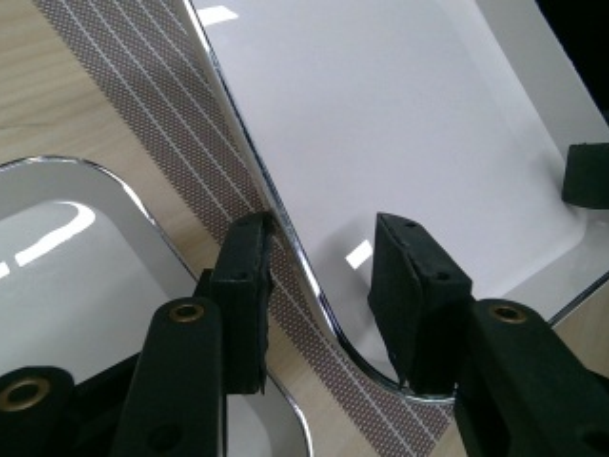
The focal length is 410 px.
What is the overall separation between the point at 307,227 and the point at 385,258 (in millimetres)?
32

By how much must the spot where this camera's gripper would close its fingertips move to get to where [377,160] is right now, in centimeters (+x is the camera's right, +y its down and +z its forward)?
(1.9, -3.0, 2.4)

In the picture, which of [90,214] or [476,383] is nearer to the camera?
[476,383]

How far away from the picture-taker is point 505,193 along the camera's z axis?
0.520 feet

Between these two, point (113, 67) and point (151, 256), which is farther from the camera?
point (113, 67)

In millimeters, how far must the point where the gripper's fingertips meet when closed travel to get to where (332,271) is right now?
5

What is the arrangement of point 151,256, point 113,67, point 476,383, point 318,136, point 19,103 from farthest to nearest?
point 113,67 → point 19,103 → point 151,256 → point 318,136 → point 476,383

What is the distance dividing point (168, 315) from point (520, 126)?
0.542 ft

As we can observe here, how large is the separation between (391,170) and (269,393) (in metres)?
0.086

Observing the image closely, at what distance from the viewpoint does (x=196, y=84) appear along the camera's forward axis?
0.717ft

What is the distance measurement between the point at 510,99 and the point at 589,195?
51mm

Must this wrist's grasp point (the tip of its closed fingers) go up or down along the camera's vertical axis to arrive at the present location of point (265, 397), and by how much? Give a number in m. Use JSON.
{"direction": "down", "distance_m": 0.051}

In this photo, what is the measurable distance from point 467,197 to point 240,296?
107 millimetres

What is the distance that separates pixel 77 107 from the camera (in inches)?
7.26

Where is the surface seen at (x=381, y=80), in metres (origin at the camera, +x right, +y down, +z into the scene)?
(0.028, -0.055, 0.155)

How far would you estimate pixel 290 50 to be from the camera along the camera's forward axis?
13.8cm

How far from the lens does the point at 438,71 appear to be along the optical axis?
170 millimetres

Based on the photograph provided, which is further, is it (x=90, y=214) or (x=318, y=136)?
(x=90, y=214)

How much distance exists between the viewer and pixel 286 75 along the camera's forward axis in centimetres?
13.3

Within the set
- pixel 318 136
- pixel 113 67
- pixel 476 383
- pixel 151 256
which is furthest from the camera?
pixel 113 67

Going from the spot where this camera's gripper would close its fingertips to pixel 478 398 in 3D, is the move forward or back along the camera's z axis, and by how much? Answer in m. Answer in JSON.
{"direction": "back", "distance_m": 0.047}

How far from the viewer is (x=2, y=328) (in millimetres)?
132

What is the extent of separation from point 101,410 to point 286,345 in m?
0.117

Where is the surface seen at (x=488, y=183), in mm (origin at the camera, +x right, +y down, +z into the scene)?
(69, -17, 157)

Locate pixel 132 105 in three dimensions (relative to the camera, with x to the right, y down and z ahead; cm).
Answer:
(-8.4, -5.9, 19.7)

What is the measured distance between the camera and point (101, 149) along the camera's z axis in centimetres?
18.0

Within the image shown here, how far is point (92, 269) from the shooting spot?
0.495 ft
